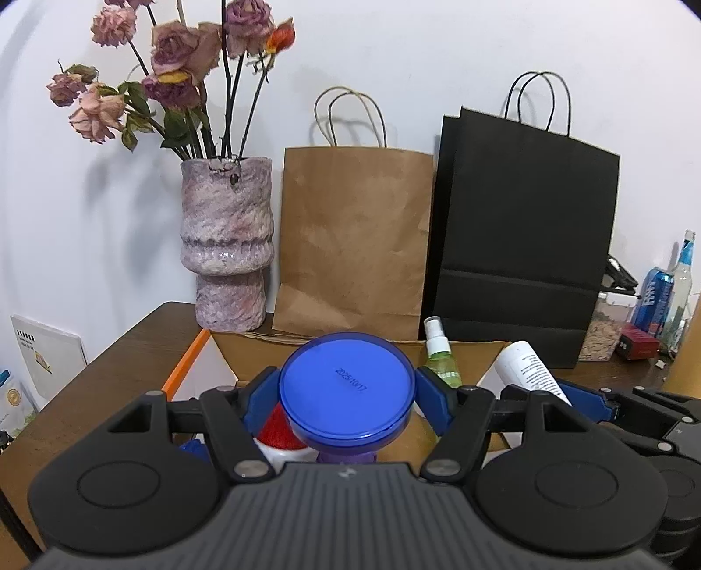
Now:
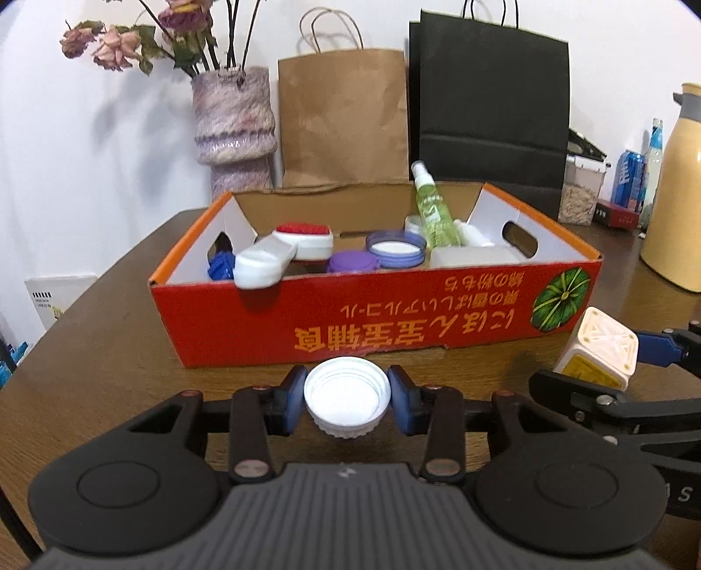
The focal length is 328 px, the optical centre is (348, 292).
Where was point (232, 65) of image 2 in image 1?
[227, 154]
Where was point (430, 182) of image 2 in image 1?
[445, 347]
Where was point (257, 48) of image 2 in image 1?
[262, 129]
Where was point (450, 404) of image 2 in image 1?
on the gripper
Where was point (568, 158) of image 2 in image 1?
[600, 295]
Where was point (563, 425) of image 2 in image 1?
on the gripper
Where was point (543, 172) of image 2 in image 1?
[570, 312]
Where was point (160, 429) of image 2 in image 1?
on the gripper
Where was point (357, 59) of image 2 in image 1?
[378, 161]
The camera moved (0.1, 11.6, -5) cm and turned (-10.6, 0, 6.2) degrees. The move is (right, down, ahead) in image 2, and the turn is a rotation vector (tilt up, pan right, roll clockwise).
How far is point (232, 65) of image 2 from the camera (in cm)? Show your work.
Match in image 1: (227, 154)
Lens distortion: too large to triangulate
Depth: about 36.4 cm
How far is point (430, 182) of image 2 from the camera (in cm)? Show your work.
Match in image 1: (445, 347)
Lens distortion: too large to triangulate
Depth: about 36.1 cm
